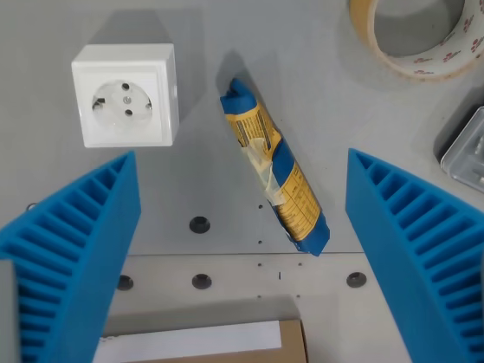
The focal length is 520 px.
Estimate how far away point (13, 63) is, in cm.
38.1
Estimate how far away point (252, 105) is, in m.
0.363
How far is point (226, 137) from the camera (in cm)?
41.1
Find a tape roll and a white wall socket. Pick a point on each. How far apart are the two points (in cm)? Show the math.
Tape roll: at (474, 35), depth ≈ 35.1 cm
White wall socket: at (125, 81), depth ≈ 35.2 cm
Offset in the image plane ≈ 23.4 cm
Depth offset = 35.2 - 35.1 = 0.1 cm
Total distance = √(offset in the image plane² + depth offset²) = √(23.4² + 0.1²) = 23.4 cm
